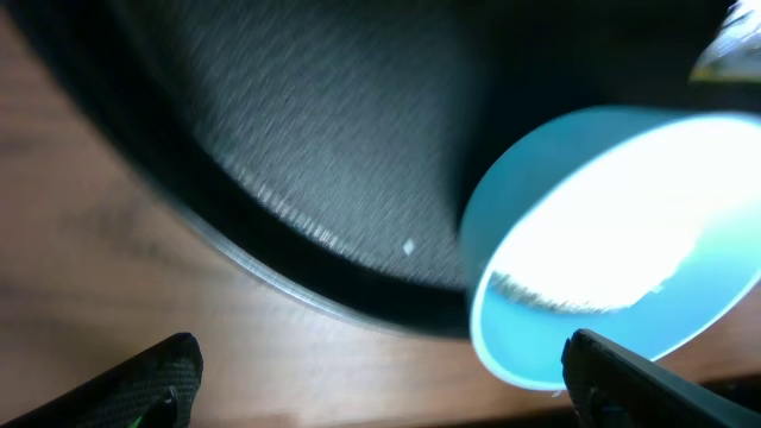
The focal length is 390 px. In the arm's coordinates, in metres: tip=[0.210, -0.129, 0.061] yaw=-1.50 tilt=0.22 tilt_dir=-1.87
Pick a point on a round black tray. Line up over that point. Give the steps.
Round black tray: at (297, 142)
Spot straight below the gripper: (345, 211)
Gap right in the picture ≈ -0.015 m
Gap up in the picture ≈ 0.029 m
Picture right, in the arm's axes = (cos(yaw), sin(yaw)) = (cos(-1.50), sin(-1.50)) = (0.071, -0.997)
Picture up, in the arm's axes = (-sin(yaw), cos(yaw)) = (0.997, 0.071)
Move = gap right × picture right + gap up × picture up = -0.015 × (0.071, -0.997) + 0.029 × (0.997, 0.071) = (0.028, 0.017) m
Target = tip + move = (0.210, -0.129) + (0.028, 0.017) = (0.238, -0.112) m
Distance to move = √(0.028² + 0.017²) = 0.033 m
Lined up before moving (within 0.02 m)? 0.033 ≥ 0.02, so no
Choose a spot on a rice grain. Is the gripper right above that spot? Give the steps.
Rice grain: at (408, 247)
Spot straight below the gripper: (345, 211)
Gap right in the picture ≈ 0.028 m
Gap up in the picture ≈ -0.021 m
Picture right, in the arm's axes = (cos(yaw), sin(yaw)) = (cos(-1.50), sin(-1.50)) = (0.071, -0.997)
Picture up, in the arm's axes = (-sin(yaw), cos(yaw)) = (0.997, 0.071)
Move = gap right × picture right + gap up × picture up = 0.028 × (0.071, -0.997) + (-0.021) × (0.997, 0.071) = (-0.019, -0.029) m
Target = tip + move = (0.210, -0.129) + (-0.019, -0.029) = (0.191, -0.158) m
Distance to move = √((-0.019)² + (-0.029)²) = 0.035 m
Lined up (within 0.02 m)? 0.035 ≥ 0.02, so no
